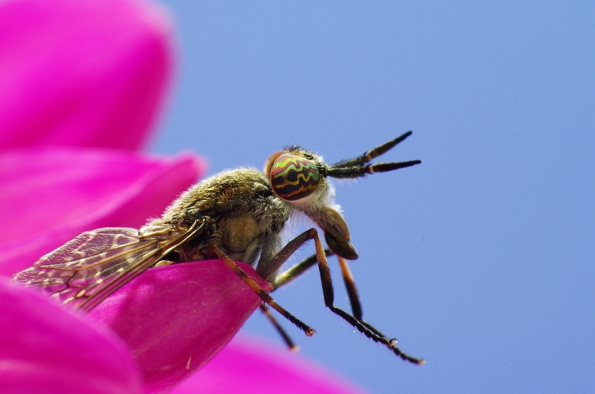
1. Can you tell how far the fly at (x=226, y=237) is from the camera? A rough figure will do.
approximately 4cm
